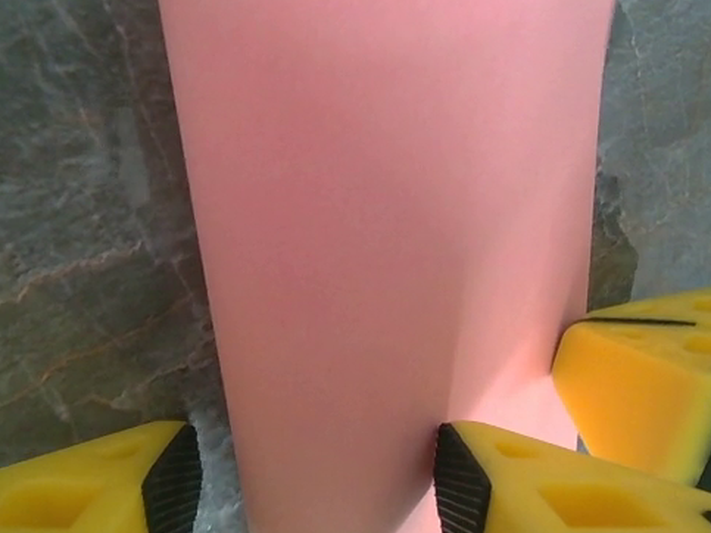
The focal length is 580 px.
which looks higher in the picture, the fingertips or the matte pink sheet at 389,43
the matte pink sheet at 389,43
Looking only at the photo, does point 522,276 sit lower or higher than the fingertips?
higher
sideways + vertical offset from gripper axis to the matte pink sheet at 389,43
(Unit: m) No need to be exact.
0.01 metres to the right / 0.06 metres up
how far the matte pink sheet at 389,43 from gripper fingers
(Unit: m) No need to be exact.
around 0.06 metres
